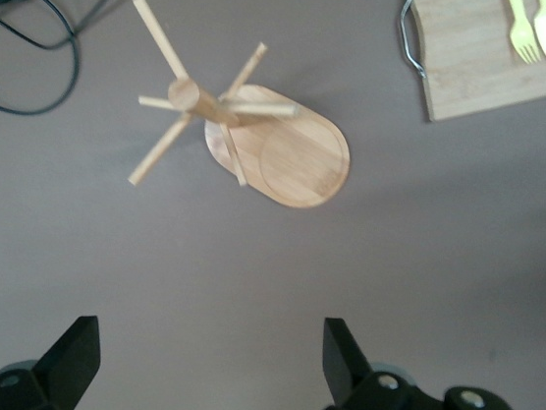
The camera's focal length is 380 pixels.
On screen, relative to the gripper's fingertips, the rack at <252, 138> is higher.
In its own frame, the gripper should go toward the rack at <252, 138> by 3.6 cm right and 11.2 cm up.
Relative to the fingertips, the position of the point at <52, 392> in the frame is lower.
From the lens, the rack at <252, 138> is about 55.5 cm away.
